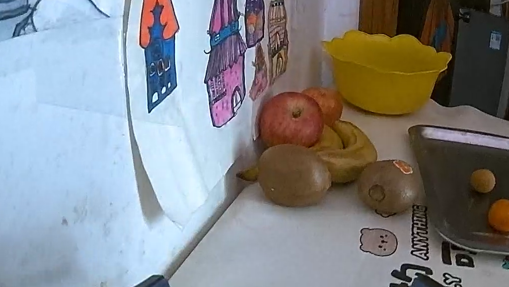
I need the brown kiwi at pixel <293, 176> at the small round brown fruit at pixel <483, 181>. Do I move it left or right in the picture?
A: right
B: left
A
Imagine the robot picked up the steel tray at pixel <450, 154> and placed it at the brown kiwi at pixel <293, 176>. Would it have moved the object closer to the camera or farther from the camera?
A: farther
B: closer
B
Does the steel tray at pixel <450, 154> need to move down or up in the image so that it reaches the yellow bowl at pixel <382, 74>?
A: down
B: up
B
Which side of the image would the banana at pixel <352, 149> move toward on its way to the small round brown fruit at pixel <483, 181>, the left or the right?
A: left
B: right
B
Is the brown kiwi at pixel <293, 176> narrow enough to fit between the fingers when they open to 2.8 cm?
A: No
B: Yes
A
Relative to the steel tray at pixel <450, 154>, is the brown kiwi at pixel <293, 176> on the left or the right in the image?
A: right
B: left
B
